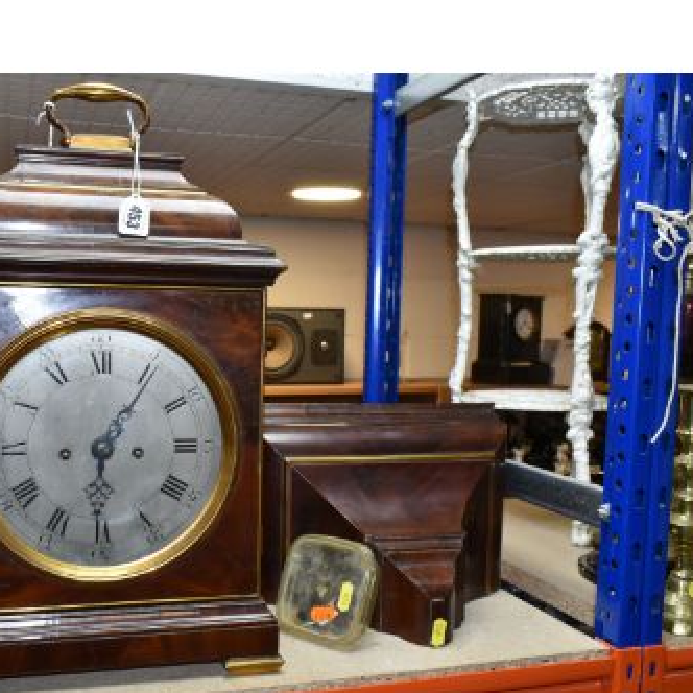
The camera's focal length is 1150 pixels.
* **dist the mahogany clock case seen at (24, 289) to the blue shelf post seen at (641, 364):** 546 mm
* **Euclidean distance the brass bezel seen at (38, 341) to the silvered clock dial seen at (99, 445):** 103 mm
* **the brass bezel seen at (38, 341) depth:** 967 mm
